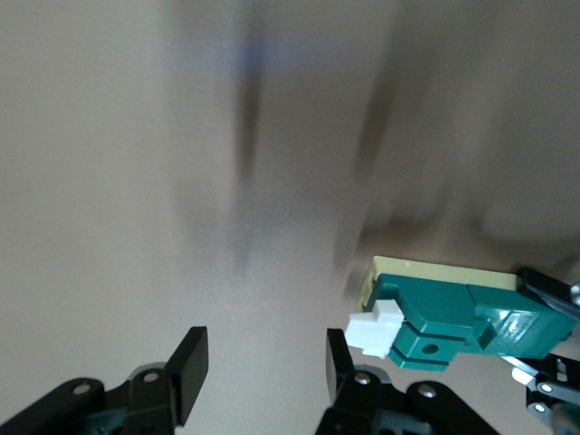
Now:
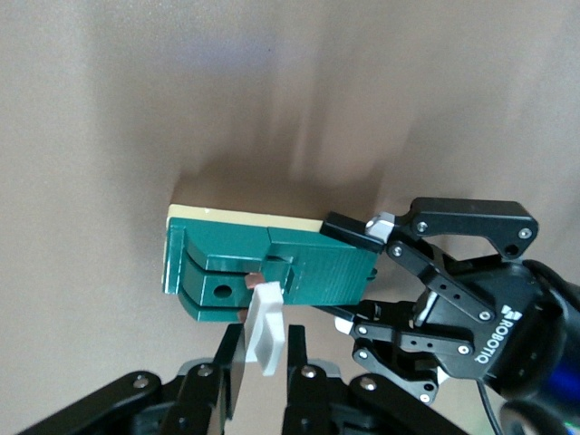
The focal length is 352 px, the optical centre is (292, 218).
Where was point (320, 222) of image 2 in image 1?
[512, 277]
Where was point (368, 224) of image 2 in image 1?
[573, 289]
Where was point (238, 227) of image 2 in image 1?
[441, 284]
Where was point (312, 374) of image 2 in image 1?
on the gripper
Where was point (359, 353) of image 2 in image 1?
[534, 406]
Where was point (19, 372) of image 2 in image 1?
[226, 367]
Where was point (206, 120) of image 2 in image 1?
[424, 187]
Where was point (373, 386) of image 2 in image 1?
on the gripper
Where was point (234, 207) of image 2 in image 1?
[430, 259]
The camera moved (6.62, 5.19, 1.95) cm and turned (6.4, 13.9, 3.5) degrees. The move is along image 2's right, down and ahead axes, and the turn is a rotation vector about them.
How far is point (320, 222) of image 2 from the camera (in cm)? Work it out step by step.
Match in image 1: (512, 277)
Lens distortion: small
Without the rotation = (512, 277) rotated by (-6.4, -13.9, -3.5) degrees = (414, 300)
Parallax in x = 414 - 320 = 94 px
Pixels from centre = 414 - 292 = 122 px
Depth = (focal length * move right - pixels from centre * move ahead) / parallax = (352 * 6.62 - 122 * 1.95) / 94 = (2330.24 - 237.9) / 94 = 2092.34 / 94 = 22.3 cm
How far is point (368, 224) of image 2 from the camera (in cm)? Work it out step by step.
Match in image 1: (573, 289)
Lens distortion: small
Without the rotation = (573, 289) rotated by (-6.4, -13.9, -3.5) degrees = (463, 305)
Parallax in x = 463 - 368 = 95 px
Pixels from centre = 463 - 292 = 171 px
Depth = (focal length * move right - pixels from centre * move ahead) / parallax = (352 * 6.62 - 171 * 1.95) / 95 = (2330.24 - 333.45) / 95 = 1996.79 / 95 = 21.0 cm
